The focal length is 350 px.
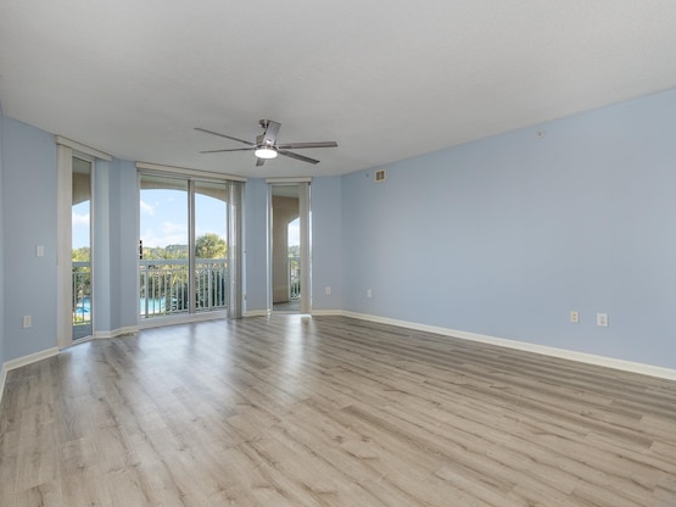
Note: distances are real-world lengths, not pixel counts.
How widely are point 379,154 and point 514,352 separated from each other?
307cm

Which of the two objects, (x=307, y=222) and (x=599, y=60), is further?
(x=307, y=222)

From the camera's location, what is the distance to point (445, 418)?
2.36 metres

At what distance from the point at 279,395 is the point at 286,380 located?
319mm

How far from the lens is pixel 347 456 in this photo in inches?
75.3

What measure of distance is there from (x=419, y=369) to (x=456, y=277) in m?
1.72

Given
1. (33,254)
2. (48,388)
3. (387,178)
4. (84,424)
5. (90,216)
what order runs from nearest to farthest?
(84,424), (48,388), (33,254), (90,216), (387,178)

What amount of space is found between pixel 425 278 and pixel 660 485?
11.2 ft

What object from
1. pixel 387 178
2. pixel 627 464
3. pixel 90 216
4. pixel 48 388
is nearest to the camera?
pixel 627 464

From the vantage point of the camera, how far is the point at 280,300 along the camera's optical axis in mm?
7450

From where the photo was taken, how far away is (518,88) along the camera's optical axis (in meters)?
2.99

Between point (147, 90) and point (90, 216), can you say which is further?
point (90, 216)

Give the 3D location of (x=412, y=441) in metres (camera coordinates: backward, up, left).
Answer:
(-2.07, -1.12, -0.44)

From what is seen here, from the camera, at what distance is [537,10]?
6.73 feet

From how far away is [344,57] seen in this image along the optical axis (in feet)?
8.11

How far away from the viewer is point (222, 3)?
1.91m

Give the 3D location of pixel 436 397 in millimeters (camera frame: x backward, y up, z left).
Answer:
(-2702, -1121, -761)

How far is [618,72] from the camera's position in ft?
9.11

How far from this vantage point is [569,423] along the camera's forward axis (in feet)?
7.54

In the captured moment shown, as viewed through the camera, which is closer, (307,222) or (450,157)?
(450,157)

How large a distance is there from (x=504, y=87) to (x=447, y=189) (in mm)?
1874

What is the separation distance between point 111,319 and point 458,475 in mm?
4732

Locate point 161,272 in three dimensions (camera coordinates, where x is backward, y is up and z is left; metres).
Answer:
(-5.66, -0.32, 2.93)
